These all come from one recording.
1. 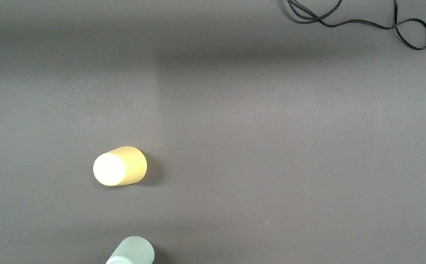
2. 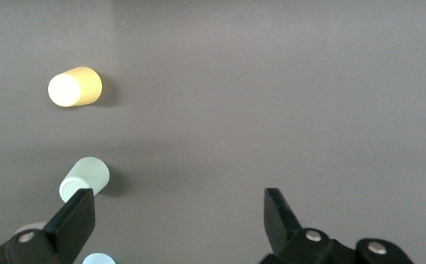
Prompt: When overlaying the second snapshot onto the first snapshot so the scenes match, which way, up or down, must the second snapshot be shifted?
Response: down

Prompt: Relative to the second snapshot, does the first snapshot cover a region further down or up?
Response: up

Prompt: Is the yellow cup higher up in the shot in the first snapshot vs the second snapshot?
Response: no

